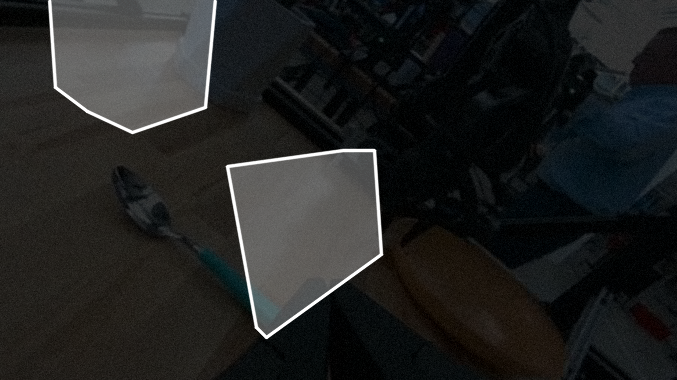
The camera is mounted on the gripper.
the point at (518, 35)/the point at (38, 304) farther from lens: The point at (518, 35)
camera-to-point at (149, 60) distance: 574mm
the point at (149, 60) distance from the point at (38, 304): 410mm
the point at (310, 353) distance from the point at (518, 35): 560mm
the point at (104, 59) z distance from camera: 499mm
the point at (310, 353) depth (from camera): 69mm
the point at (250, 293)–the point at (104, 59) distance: 323mm
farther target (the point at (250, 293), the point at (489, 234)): The point at (489, 234)
